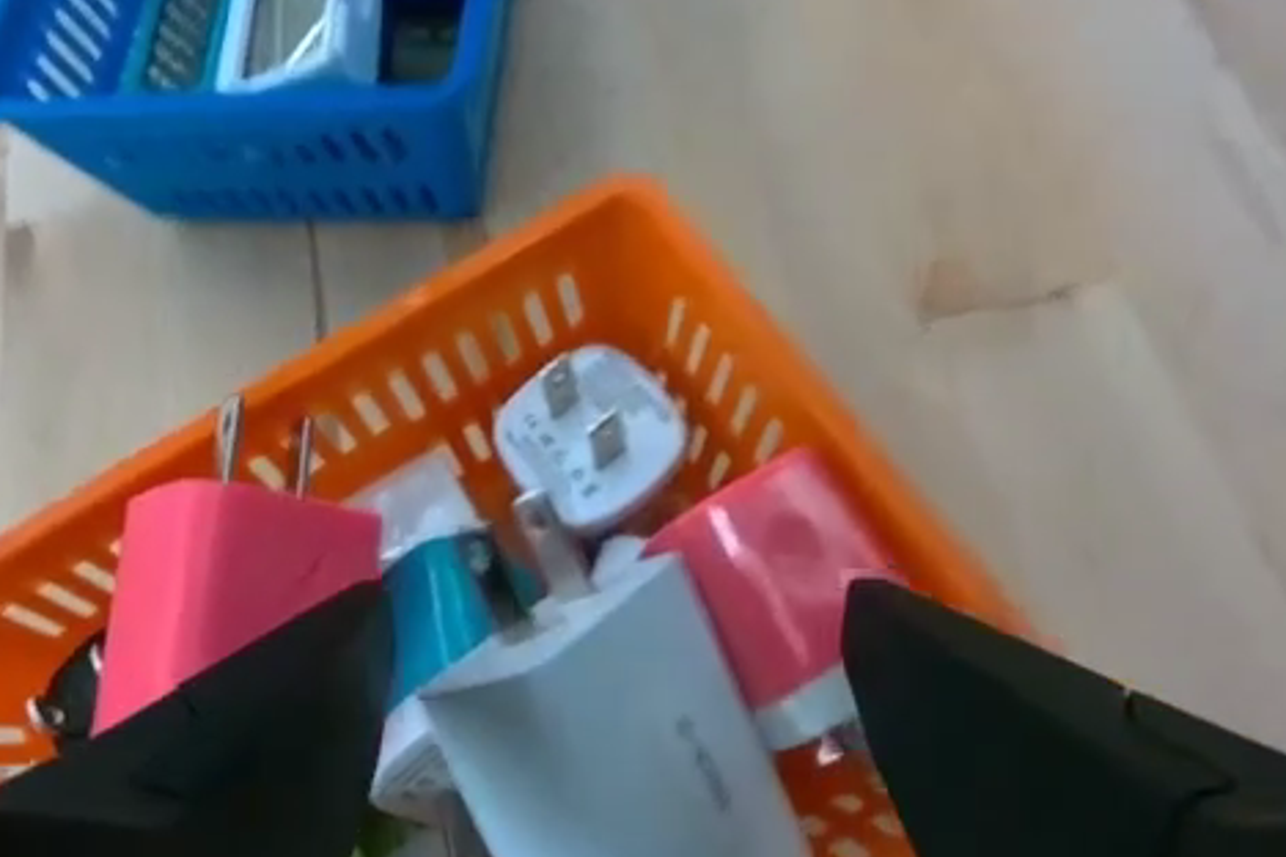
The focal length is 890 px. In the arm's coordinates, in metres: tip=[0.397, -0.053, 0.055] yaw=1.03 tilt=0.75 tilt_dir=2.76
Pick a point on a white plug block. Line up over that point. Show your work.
White plug block: at (586, 424)
Spot straight below the gripper: (626, 611)
Error right in the image ≈ -0.008 m
Error up in the image ≈ 0.038 m
Image right, in the arm's axes = (cos(yaw), sin(yaw)) = (cos(1.03), sin(1.03)) = (0.515, 0.857)
Image up, in the arm's axes = (-sin(yaw), cos(yaw)) = (-0.857, 0.515)
Move = error right * image right + error up * image up = -0.008 * (0.515, 0.857) + 0.038 * (-0.857, 0.515) = (-0.037, 0.013) m
Goal = tip + move = (0.397, -0.053) + (-0.037, 0.013) = (0.360, -0.040) m
Distance to move = sqrt((-0.037)^2 + 0.013^2) = 0.039 m
Lined up to begin with (within 0.02 m)? 0.039 >= 0.02, so no
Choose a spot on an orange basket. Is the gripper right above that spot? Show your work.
Orange basket: at (605, 273)
Spot straight below the gripper: (626, 611)
Error right in the image ≈ -0.003 m
Error up in the image ≈ 0.066 m
Image right, in the arm's axes = (cos(yaw), sin(yaw)) = (cos(1.03), sin(1.03)) = (0.515, 0.857)
Image up, in the arm's axes = (-sin(yaw), cos(yaw)) = (-0.857, 0.515)
Move = error right * image right + error up * image up = -0.003 * (0.515, 0.857) + 0.066 * (-0.857, 0.515) = (-0.058, 0.031) m
Goal = tip + move = (0.397, -0.053) + (-0.058, 0.031) = (0.339, -0.022) m
Distance to move = sqrt((-0.058)^2 + 0.031^2) = 0.066 m
Lined up (within 0.02 m)? 0.066 >= 0.02, so no
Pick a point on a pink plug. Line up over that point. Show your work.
Pink plug: at (776, 547)
Spot straight below the gripper: (626, 611)
Error right in the image ≈ 0.019 m
Error up in the image ≈ 0.010 m
Image right, in the arm's axes = (cos(yaw), sin(yaw)) = (cos(1.03), sin(1.03)) = (0.515, 0.857)
Image up, in the arm's axes = (-sin(yaw), cos(yaw)) = (-0.857, 0.515)
Move = error right * image right + error up * image up = 0.019 * (0.515, 0.857) + 0.010 * (-0.857, 0.515) = (0.001, 0.021) m
Goal = tip + move = (0.397, -0.053) + (0.001, 0.021) = (0.398, -0.032) m
Distance to move = sqrt(0.001^2 + 0.021^2) = 0.021 m
Lined up to begin with (within 0.02 m)? 0.021 >= 0.02, so no
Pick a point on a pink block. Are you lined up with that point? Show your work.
Pink block: at (240, 553)
Spot straight below the gripper: (626, 611)
Error right in the image ≈ -0.051 m
Error up in the image ≈ 0.009 m
Image right, in the arm's axes = (cos(yaw), sin(yaw)) = (cos(1.03), sin(1.03)) = (0.515, 0.857)
Image up, in the arm's axes = (-sin(yaw), cos(yaw)) = (-0.857, 0.515)
Move = error right * image right + error up * image up = -0.051 * (0.515, 0.857) + 0.009 * (-0.857, 0.515) = (-0.034, -0.039) m
Goal = tip + move = (0.397, -0.053) + (-0.034, -0.039) = (0.363, -0.092) m
Distance to move = sqrt((-0.034)^2 + (-0.039)^2) = 0.052 m
Lined up (within 0.02 m)? 0.052 >= 0.02, so no
